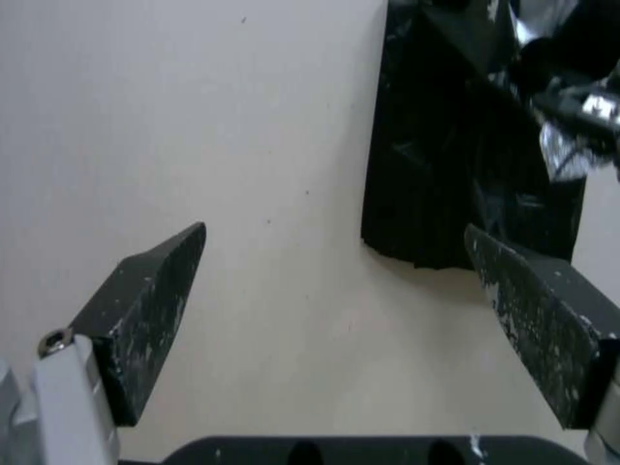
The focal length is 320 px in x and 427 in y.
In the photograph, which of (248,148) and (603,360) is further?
(248,148)

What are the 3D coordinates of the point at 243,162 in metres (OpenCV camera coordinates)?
(-0.107, -0.088, 0.504)

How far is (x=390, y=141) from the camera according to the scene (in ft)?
1.517

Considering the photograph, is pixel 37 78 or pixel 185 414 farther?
pixel 185 414

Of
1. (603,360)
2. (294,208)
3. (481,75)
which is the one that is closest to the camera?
(603,360)

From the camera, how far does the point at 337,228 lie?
20.50 inches

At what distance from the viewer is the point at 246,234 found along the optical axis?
1.726 feet

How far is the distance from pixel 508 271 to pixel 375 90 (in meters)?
0.426

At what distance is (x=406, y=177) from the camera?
0.466 m

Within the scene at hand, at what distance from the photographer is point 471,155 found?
0.441 m

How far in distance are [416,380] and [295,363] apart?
0.220 m

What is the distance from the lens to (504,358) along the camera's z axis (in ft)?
1.821

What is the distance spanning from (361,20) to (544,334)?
45.8 centimetres

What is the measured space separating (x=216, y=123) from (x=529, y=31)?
44.0cm

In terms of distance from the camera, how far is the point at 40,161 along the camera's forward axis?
1.681 feet

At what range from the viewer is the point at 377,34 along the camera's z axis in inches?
18.22

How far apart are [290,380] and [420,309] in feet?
0.819

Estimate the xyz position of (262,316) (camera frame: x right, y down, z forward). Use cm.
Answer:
(-8.4, 10.6, 55.2)

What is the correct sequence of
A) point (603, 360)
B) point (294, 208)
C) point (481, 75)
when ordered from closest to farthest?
point (603, 360), point (481, 75), point (294, 208)

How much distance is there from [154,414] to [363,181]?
0.504 metres

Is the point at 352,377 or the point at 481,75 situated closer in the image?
the point at 481,75

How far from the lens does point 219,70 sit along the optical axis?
1.573 ft

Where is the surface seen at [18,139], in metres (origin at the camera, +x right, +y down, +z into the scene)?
(-0.474, -0.118, 0.507)
